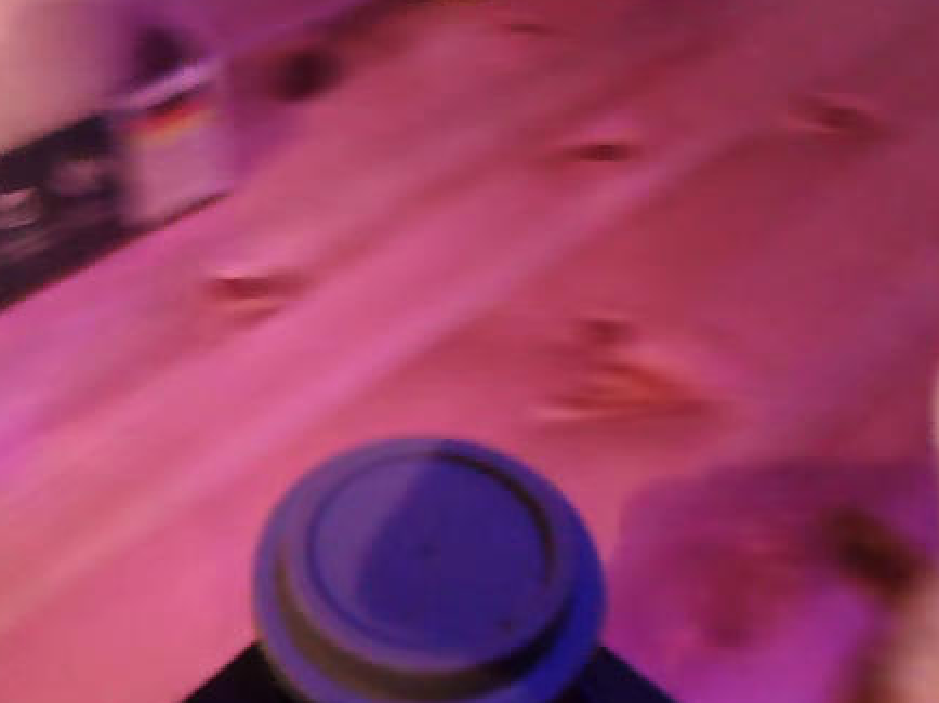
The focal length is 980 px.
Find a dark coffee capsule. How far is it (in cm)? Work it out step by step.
Location: (429, 576)
Opposite edges: (252, 590), (604, 590)
Size in pixels = 604 - 252 = 352 px
True size: about 3.4 cm
Distance from the camera = focal length * true size / size in pixels = 980 * 3.4 / 352 = 9.5 cm
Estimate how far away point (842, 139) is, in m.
0.412
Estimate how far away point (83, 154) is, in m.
0.316
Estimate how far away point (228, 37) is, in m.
0.446
